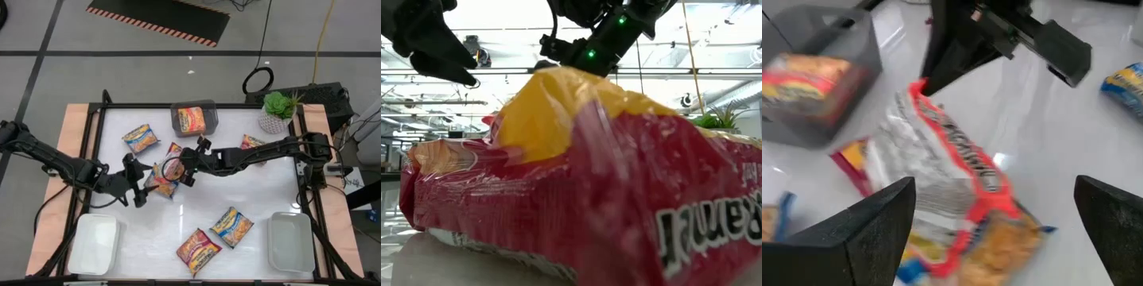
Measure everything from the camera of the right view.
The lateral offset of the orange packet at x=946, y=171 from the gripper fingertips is 2.7 centimetres left.
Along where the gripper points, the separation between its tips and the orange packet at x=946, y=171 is 5.2 centimetres.
